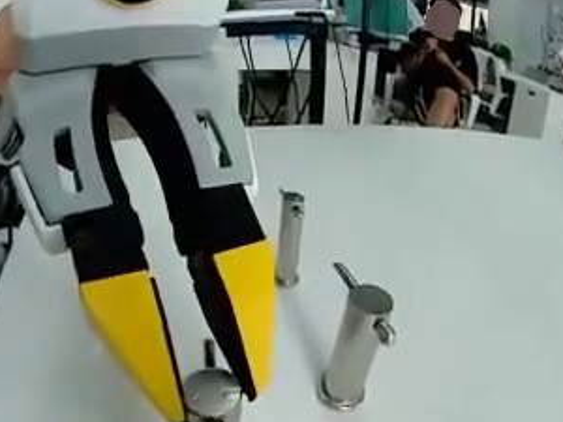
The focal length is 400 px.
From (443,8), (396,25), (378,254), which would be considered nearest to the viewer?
(378,254)

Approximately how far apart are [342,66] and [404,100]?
1.585 feet

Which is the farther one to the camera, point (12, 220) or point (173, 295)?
point (12, 220)

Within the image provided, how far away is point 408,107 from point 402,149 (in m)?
1.847

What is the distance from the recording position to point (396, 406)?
184 mm

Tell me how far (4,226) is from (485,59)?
3.461 meters

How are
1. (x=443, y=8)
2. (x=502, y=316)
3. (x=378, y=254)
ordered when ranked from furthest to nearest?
1. (x=443, y=8)
2. (x=378, y=254)
3. (x=502, y=316)

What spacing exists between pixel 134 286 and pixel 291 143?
0.440 meters

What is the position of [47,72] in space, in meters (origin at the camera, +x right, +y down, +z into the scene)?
(-0.080, -0.054, 0.120)

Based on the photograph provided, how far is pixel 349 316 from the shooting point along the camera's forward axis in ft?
0.528

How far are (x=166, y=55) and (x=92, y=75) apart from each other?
0.094 ft

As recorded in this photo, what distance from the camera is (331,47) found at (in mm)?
1965

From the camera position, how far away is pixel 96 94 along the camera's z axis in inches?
5.15

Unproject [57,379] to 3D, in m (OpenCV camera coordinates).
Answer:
(-0.116, 0.088, 0.172)

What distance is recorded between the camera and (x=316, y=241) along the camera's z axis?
31.6 cm

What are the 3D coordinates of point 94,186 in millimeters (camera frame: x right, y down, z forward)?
(-57, -9, 113)

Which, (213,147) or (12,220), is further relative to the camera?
(12,220)

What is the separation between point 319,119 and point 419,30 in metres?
1.887

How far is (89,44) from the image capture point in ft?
0.382

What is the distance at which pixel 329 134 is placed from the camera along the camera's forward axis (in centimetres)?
57.7

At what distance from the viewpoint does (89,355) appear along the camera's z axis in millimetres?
191

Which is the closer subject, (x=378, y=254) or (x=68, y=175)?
(x=68, y=175)

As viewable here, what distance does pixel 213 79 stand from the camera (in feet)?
0.500
